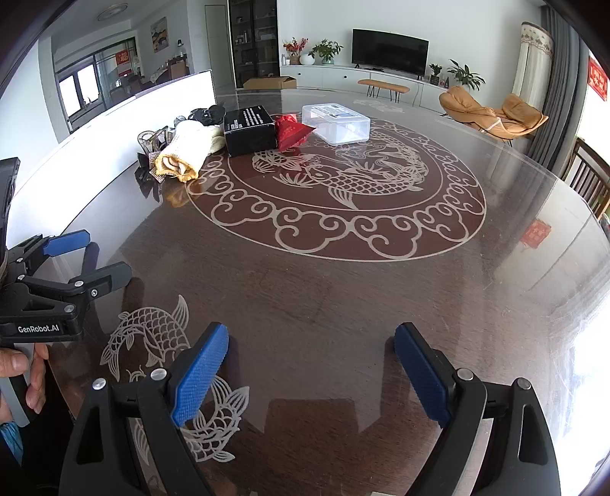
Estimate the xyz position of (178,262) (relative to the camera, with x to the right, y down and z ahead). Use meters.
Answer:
(-0.099, 0.000, 0.159)

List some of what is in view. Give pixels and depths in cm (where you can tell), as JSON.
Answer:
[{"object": "red packet", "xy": [291, 130], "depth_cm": 22.8}, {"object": "black box", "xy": [249, 130], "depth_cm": 23.1}, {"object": "clear plastic container", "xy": [337, 122]}, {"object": "black hair clip", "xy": [207, 113], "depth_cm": 25.3}]

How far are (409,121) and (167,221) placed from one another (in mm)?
436

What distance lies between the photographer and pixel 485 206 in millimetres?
205

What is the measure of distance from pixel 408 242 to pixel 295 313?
0.102 meters

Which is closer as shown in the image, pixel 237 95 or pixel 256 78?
pixel 237 95

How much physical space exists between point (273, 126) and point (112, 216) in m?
0.222

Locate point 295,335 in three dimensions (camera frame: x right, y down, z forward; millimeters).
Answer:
(-7, 40, 127)

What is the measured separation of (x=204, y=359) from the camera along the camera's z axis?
0.278 ft

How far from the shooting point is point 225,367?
0.374 feet

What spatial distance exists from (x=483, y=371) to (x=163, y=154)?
1.098ft

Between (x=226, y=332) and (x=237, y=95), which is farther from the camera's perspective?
(x=237, y=95)

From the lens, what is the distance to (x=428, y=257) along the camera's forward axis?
0.160 meters

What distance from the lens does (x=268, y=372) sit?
11.3 cm

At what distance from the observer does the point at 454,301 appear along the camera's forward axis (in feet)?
0.446

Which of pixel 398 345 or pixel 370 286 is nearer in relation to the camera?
pixel 398 345

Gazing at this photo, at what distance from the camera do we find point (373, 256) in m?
0.161

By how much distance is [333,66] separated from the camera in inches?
80.88
